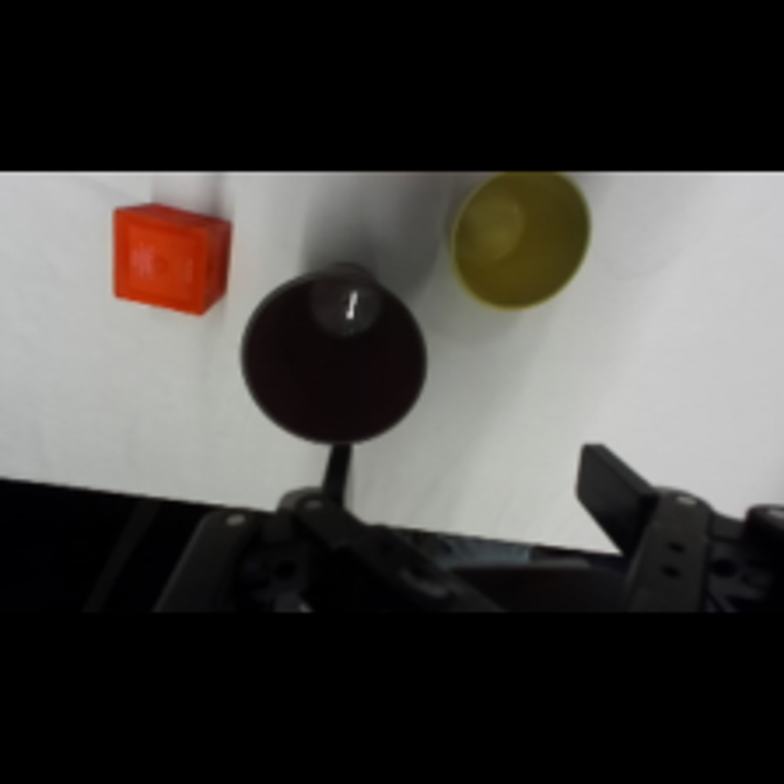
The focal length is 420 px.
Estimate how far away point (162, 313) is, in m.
0.33
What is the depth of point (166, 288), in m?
0.27
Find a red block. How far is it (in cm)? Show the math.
Position in the image: (166, 257)
Edge pixels: (165, 307), (175, 213)
Span in the image = sqrt((175 - 165)^2 + (307 - 213)^2) = 95 px
True span: about 5.9 cm
Depth = focal length * true span / span in the image = 420 * 5.9 / 95 = 26.1 cm
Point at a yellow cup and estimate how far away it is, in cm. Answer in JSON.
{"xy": [519, 239], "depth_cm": 31.4}
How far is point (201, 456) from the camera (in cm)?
38.8
